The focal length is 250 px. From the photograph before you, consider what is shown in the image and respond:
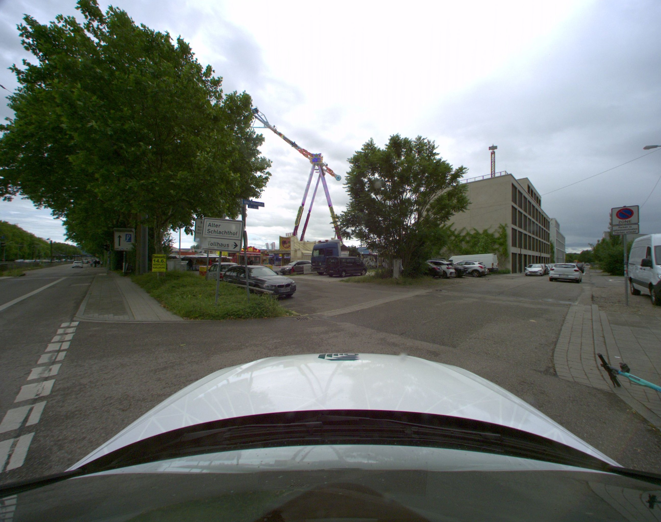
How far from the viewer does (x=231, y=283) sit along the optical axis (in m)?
10.3

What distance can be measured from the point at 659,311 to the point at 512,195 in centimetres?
3461

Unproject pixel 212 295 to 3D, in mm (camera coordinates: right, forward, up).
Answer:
(-4222, 8484, -1206)

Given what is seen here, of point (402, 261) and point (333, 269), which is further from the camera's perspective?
point (333, 269)

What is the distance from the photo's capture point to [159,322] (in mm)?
6447

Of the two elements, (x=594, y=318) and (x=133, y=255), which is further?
(x=133, y=255)

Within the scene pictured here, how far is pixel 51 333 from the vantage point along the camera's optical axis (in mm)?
5234

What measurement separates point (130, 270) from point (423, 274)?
2597cm

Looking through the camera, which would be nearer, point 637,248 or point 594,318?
point 594,318

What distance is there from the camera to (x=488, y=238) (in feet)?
124

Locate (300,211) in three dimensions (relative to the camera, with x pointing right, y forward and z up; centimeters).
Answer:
(-993, 7166, 1367)

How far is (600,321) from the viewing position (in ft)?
20.1

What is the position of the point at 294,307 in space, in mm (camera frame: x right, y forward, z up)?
(-1469, 8935, -1697)

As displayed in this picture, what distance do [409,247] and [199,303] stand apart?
1422 cm

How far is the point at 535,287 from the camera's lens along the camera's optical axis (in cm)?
1360

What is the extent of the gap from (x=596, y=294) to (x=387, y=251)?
10742 millimetres

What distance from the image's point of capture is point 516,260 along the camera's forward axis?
126 feet

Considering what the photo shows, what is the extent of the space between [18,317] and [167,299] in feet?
11.0

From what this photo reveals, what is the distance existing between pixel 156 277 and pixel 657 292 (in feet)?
69.3

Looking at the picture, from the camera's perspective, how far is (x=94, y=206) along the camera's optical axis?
24983 mm

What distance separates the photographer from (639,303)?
8606 millimetres

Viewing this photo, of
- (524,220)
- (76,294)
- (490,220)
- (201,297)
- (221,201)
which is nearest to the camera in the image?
(201,297)

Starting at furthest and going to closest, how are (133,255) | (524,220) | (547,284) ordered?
(524,220)
(133,255)
(547,284)
